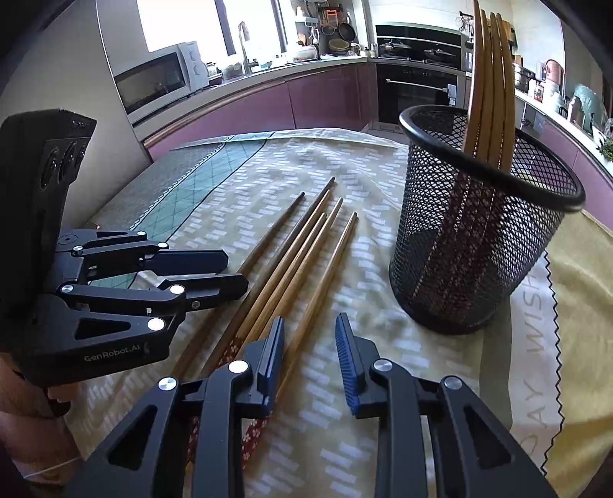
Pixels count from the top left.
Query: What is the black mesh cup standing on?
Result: The black mesh cup is standing on the cloth-covered table.
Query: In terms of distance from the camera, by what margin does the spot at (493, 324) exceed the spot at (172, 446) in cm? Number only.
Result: 6.4
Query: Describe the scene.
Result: A black gripper reaches over a table covered with a patterned cloth, where several wooden sticks lie side by side. More sticks stand in a black mesh cup on the right. Behind the table is a kitchen with purple cabinets, an oven and a microwave.
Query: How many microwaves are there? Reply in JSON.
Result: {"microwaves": 1}
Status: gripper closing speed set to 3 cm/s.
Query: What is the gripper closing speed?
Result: The gripper closing speed is 3 cm/s.
